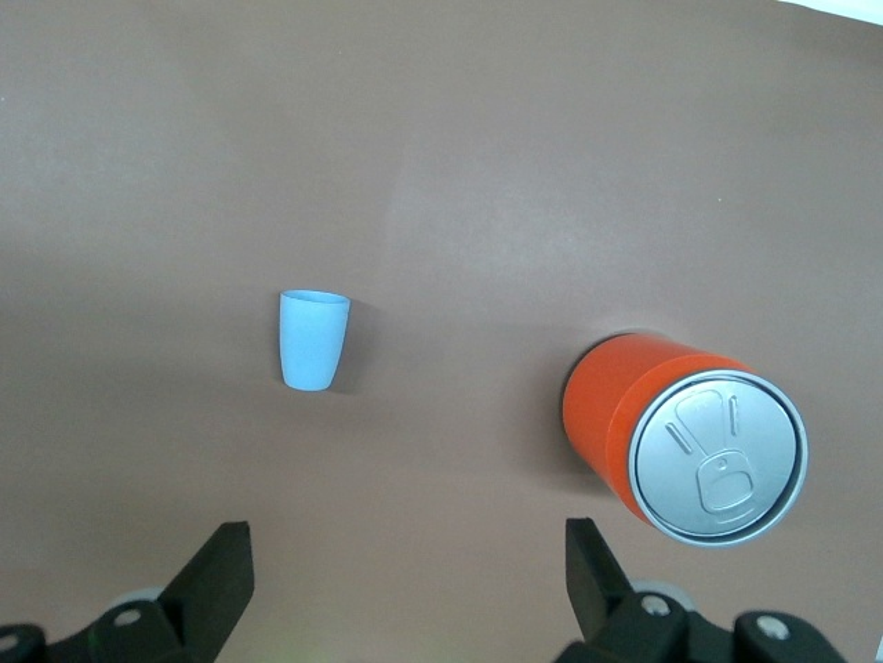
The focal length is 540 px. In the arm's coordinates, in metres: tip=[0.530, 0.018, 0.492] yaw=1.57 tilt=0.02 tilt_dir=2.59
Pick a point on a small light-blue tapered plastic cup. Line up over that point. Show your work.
Small light-blue tapered plastic cup: at (313, 316)
Where the gripper would land: (428, 341)
Error right in the picture ≈ -0.124 m
Error up in the picture ≈ 0.037 m
Picture right, in the arm's axes = (cos(yaw), sin(yaw)) = (cos(1.57), sin(1.57)) = (0.001, 1.000)
Picture up, in the arm's axes = (-sin(yaw), cos(yaw)) = (-1.000, 0.001)
Move = error right × picture right + error up × picture up = -0.124 × (0.001, 1.000) + 0.037 × (-1.000, 0.001) = (-0.037, -0.124) m
New position = tip + move = (0.530, 0.018) + (-0.037, -0.124) = (0.493, -0.106) m
Distance to move = √((-0.037)² + (-0.124)²) = 0.129 m
Already lined up (within 0.02 m)? 0.129 ≥ 0.02, so no
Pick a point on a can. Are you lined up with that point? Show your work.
Can: at (694, 438)
Where the gripper would land: (428, 341)
Error right in the picture ≈ 0.239 m
Error up in the picture ≈ -0.069 m
Picture right, in the arm's axes = (cos(yaw), sin(yaw)) = (cos(1.57), sin(1.57)) = (0.001, 1.000)
Picture up, in the arm's axes = (-sin(yaw), cos(yaw)) = (-1.000, 0.001)
Move = error right × picture right + error up × picture up = 0.239 × (0.001, 1.000) + (-0.069) × (-1.000, 0.001) = (0.069, 0.239) m
New position = tip + move = (0.530, 0.018) + (0.069, 0.239) = (0.599, 0.257) m
Distance to move = √(0.069² + 0.239²) = 0.249 m
Lined up (within 0.02 m)? 0.249 ≥ 0.02, so no
